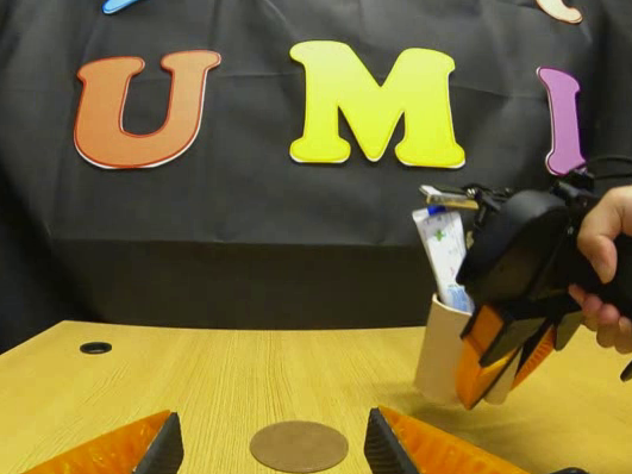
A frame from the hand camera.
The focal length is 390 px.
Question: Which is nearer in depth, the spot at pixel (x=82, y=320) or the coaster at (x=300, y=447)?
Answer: the coaster at (x=300, y=447)

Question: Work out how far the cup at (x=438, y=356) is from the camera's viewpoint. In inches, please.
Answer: 12.6 in

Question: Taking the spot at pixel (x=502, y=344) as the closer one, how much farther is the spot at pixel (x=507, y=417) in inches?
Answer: 4.1 in

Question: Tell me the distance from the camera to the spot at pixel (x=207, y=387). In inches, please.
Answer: 15.6 in

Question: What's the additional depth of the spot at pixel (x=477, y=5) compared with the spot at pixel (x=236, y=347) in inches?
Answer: 7.6 in

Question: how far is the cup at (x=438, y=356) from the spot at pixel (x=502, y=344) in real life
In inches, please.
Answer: 4.2 in

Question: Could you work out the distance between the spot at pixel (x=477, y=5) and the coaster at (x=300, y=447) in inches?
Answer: 42.5 in

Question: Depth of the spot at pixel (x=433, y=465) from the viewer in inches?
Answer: 3.9 in

